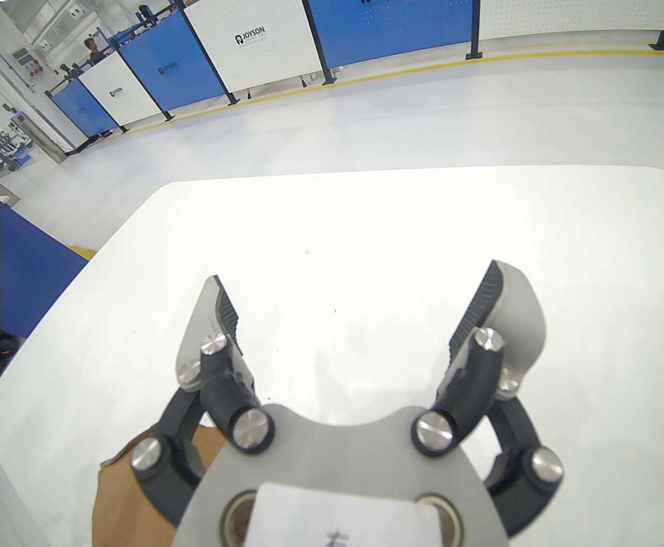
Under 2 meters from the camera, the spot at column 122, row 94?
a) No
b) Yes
a
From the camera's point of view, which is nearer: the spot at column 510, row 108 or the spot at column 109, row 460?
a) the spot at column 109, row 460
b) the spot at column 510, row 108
a
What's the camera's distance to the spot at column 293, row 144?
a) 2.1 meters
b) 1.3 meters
a
